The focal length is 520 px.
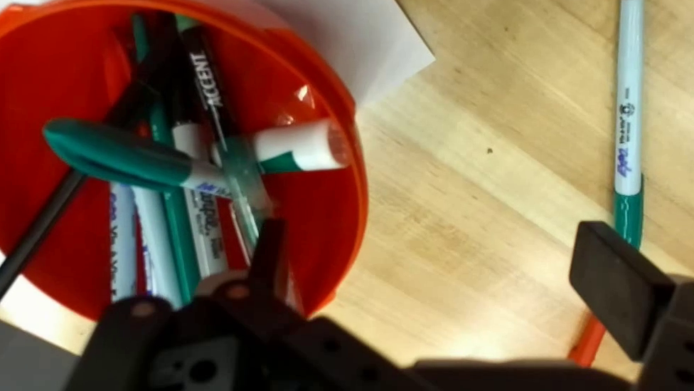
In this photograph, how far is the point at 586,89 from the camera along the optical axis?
22.6 cm

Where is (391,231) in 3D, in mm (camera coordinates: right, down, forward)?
(23, 19, 276)

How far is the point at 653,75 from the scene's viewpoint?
0.726ft

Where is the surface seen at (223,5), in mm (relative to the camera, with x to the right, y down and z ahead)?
(-37, -56, 152)

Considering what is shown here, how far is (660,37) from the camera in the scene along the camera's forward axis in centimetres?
21.2

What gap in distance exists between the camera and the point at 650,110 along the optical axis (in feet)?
0.754

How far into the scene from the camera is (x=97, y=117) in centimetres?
21.4

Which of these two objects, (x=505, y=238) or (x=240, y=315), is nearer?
(x=240, y=315)

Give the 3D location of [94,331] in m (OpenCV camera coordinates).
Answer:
(-0.048, 0.026, 0.099)

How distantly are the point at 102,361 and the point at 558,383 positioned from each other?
7.9 cm

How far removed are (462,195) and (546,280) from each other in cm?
7.4

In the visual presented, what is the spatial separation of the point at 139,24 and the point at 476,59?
0.444 ft

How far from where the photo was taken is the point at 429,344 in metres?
0.323

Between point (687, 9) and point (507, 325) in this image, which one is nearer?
point (687, 9)

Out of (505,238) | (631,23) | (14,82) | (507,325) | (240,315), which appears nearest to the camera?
(240,315)

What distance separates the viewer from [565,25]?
0.212 meters

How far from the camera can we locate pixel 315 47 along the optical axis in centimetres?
22.3

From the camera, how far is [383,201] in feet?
0.873

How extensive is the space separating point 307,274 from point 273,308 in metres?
0.092

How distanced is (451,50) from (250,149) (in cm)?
9.7

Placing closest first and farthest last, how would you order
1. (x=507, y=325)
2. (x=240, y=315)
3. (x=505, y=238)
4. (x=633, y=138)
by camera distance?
1. (x=240, y=315)
2. (x=633, y=138)
3. (x=505, y=238)
4. (x=507, y=325)

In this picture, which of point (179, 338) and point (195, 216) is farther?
point (195, 216)

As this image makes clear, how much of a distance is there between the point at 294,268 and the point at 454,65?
0.358 feet
